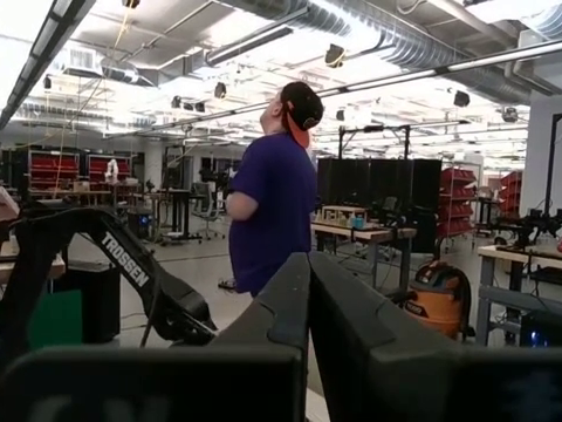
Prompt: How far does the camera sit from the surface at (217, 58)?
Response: 4.88 metres

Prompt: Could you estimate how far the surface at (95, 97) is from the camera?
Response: 5.60 metres

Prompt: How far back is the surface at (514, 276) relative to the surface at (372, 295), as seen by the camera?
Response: 3.04 metres

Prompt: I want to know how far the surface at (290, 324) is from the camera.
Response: 0.07 metres

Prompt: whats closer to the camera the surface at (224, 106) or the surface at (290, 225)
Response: the surface at (290, 225)

